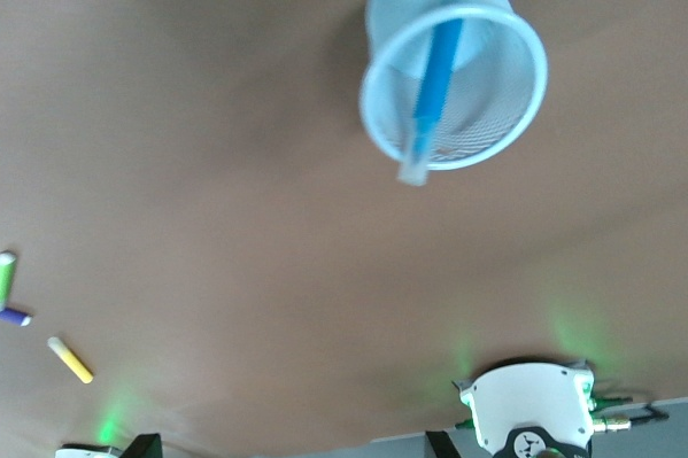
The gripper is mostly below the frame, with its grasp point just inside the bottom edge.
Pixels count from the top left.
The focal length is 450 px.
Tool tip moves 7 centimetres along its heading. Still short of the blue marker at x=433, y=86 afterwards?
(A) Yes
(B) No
(A)
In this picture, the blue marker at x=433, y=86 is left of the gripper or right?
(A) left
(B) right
(B)
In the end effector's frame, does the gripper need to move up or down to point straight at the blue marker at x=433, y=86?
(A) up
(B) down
(A)
